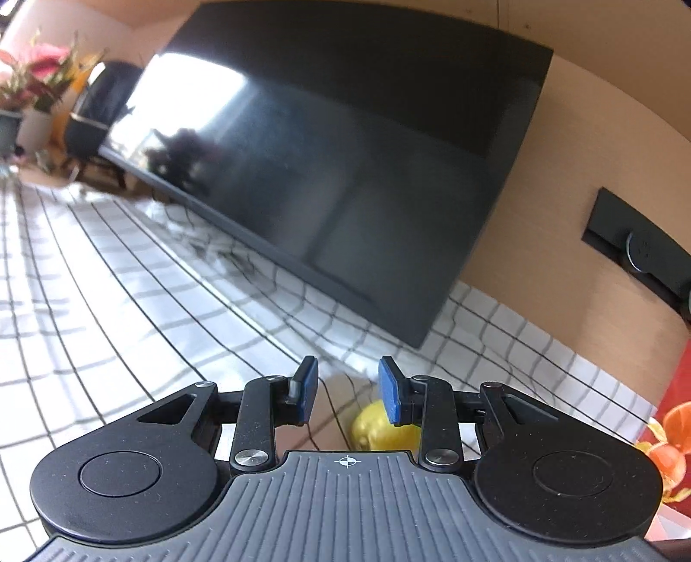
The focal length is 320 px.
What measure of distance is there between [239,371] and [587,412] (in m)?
0.451

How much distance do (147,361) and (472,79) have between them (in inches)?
16.03

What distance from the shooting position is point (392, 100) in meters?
0.314

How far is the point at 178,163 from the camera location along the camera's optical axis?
0.399 meters

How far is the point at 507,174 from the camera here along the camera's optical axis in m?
0.275

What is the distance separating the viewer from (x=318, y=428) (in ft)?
0.694

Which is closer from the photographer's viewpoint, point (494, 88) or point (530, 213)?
point (494, 88)

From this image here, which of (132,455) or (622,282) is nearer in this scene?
(132,455)

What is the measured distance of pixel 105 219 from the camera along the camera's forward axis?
307 mm

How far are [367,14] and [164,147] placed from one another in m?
0.361

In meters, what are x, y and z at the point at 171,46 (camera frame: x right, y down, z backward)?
(-0.349, -0.479, -0.442)

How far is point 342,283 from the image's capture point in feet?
1.036

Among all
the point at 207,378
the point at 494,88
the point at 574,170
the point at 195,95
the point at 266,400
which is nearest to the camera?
the point at 266,400

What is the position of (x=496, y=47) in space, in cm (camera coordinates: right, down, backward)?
(18.4, -29.1, -28.3)

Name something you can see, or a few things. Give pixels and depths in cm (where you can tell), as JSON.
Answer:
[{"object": "large black TV screen", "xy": [346, 164], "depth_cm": 32.4}, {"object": "lemon", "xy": [380, 428], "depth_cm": 22.0}, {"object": "potted plant", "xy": [39, 82]}]

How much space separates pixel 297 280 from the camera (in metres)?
0.417

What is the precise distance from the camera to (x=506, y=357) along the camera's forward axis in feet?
1.265

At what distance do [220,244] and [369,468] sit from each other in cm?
42.1
